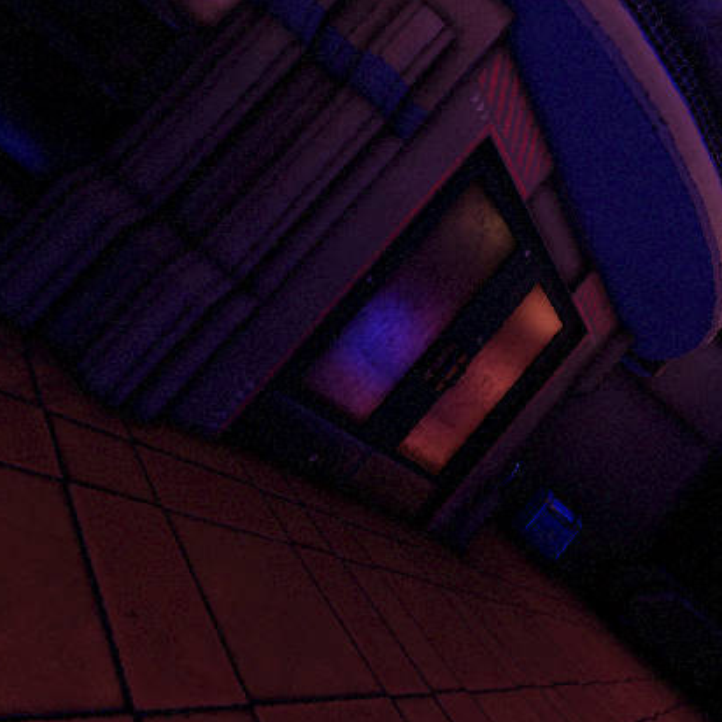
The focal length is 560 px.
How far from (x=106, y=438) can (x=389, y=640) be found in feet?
5.65

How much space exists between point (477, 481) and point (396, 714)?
3.48 metres

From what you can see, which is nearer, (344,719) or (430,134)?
(344,719)

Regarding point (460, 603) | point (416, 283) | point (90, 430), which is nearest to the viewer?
point (90, 430)

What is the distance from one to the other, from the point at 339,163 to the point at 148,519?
1925 millimetres

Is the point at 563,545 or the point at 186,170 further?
the point at 563,545

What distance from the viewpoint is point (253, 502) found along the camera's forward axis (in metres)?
3.20

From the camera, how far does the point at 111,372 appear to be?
9.32 feet

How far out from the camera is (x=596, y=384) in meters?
5.90

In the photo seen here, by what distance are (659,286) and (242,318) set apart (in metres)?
3.36

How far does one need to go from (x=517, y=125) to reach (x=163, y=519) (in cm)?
307

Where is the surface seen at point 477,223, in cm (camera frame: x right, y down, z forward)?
(86, -101, 398)

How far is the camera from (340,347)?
3.89m

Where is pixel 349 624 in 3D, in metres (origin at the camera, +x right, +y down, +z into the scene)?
(-0.04, 1.25, 2.83)

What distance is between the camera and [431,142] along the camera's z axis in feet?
10.6

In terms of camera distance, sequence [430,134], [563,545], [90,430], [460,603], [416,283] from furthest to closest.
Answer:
1. [563,545]
2. [460,603]
3. [416,283]
4. [430,134]
5. [90,430]

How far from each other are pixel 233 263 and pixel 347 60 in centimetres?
126

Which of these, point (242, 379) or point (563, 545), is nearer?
point (242, 379)

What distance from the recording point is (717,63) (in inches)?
109

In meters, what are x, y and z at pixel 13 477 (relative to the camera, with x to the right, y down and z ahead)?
(-1.11, 0.36, 1.94)

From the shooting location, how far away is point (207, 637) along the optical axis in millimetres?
1995

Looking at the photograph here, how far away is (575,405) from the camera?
1148 cm

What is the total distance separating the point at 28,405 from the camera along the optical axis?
7.74 ft
